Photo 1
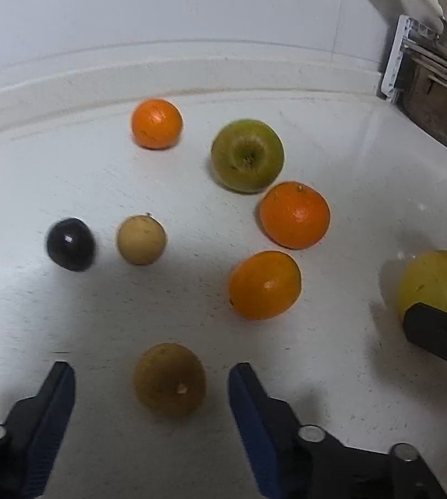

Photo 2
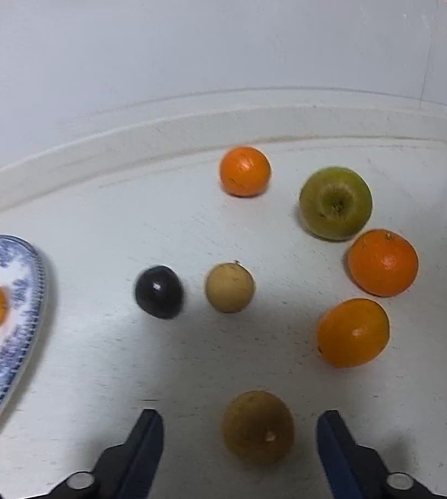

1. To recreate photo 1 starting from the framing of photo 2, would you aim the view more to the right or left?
right
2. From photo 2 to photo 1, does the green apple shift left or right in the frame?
left
